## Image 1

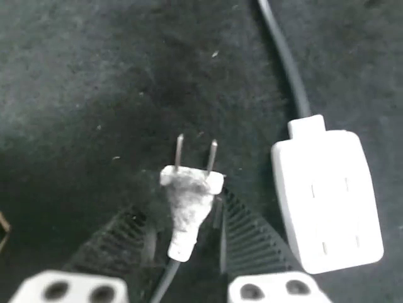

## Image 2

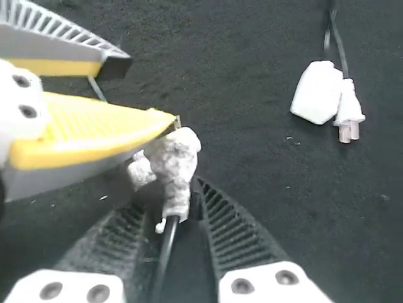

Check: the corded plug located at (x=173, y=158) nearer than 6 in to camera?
Yes.
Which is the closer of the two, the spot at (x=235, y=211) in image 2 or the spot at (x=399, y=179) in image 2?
spot at (x=235, y=211) in image 2
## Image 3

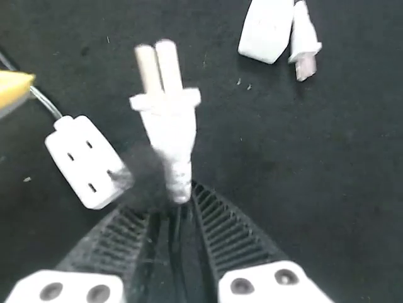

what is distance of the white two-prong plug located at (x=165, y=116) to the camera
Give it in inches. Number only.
3.7
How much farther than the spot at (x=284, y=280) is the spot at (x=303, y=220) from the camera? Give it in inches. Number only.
4.7
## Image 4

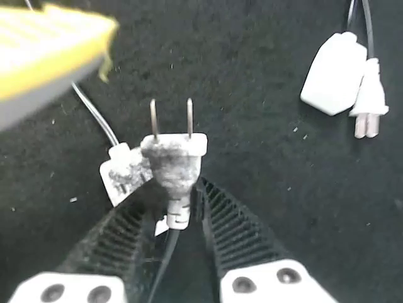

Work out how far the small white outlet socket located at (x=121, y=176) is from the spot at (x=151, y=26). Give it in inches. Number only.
4.0
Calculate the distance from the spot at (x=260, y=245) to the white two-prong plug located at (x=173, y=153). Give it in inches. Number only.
1.7
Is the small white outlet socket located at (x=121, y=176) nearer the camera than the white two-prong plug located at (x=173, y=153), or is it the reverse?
white two-prong plug
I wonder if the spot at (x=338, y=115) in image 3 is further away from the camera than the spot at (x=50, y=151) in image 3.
Yes.
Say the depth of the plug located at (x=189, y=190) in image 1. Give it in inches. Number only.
4.5
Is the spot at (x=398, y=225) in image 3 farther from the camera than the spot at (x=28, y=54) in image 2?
Yes.
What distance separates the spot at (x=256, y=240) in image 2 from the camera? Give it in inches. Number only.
3.6
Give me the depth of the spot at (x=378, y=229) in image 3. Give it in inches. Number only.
7.9
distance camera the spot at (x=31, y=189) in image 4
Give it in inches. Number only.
6.6
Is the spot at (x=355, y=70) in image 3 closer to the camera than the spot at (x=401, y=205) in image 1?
No.
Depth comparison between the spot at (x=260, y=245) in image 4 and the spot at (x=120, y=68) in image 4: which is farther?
spot at (x=120, y=68) in image 4
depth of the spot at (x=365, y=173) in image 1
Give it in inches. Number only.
4.0
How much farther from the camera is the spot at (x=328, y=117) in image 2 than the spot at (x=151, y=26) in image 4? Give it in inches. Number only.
1.6
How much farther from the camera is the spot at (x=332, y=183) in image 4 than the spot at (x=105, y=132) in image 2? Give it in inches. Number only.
3.9
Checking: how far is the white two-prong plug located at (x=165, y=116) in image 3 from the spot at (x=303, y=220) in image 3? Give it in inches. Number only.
5.6
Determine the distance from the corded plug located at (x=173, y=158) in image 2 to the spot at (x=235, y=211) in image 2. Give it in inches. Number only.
1.3
